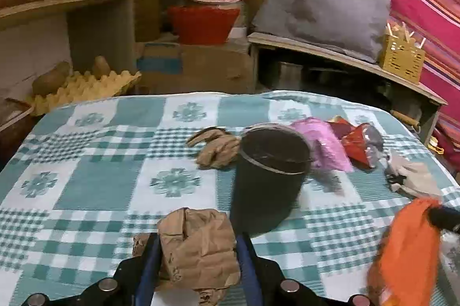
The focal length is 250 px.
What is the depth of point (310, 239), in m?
0.189
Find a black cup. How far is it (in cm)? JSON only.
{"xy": [271, 181], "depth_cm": 15.7}
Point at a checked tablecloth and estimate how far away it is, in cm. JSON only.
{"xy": [103, 181], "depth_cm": 24.2}
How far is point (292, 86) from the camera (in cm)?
80.8
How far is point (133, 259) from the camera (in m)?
0.093
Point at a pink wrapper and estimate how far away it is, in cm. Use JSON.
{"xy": [324, 143], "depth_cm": 20.7}
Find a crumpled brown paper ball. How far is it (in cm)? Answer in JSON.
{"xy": [195, 254], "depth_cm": 10.1}
